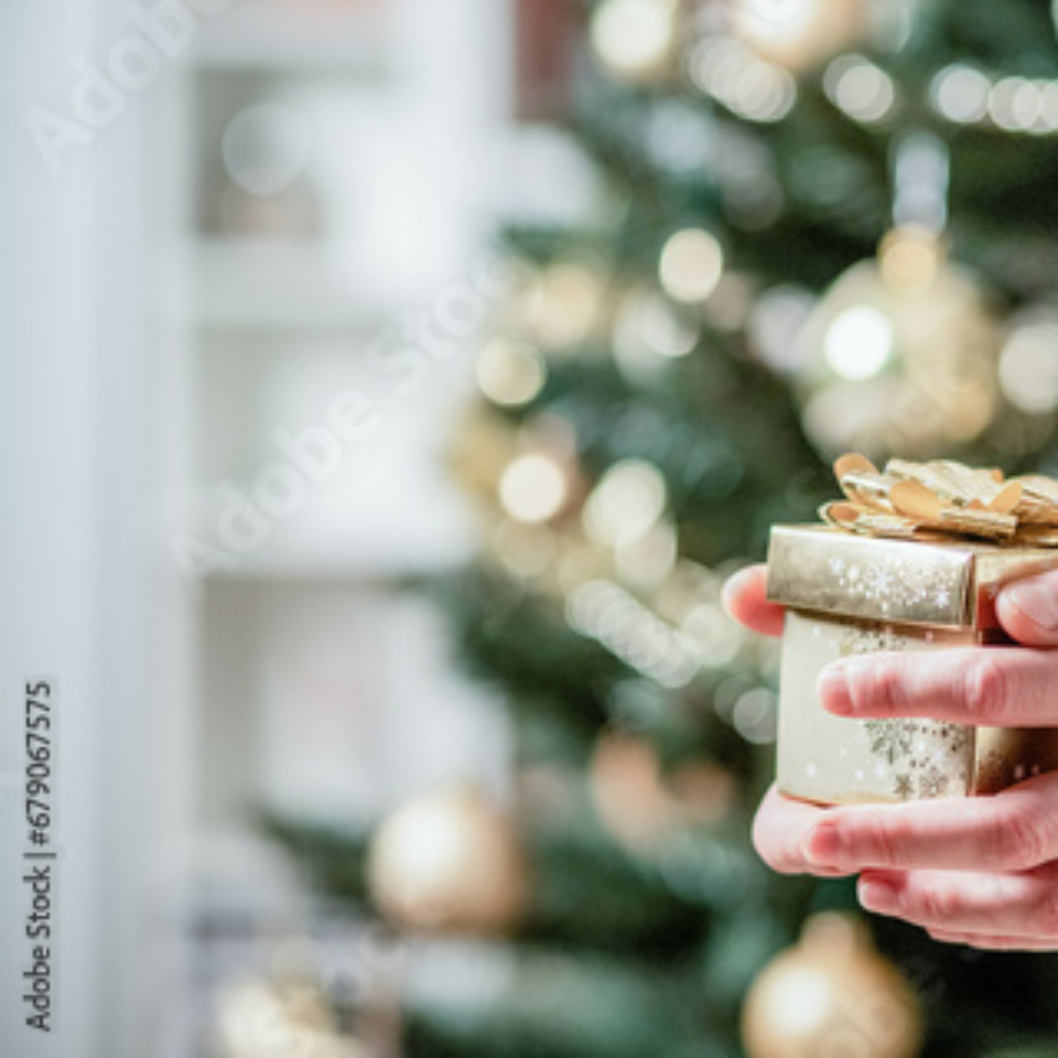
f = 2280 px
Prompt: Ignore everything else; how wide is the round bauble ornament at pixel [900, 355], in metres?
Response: 0.076 metres

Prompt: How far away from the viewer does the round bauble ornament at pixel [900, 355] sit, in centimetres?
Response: 84.9 centimetres

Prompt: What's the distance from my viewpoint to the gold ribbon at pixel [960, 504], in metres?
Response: 0.477 metres

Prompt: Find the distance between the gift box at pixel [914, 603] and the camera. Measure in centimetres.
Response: 46.7 centimetres

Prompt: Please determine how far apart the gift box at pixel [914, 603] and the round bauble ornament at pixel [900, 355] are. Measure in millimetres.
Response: 390 millimetres

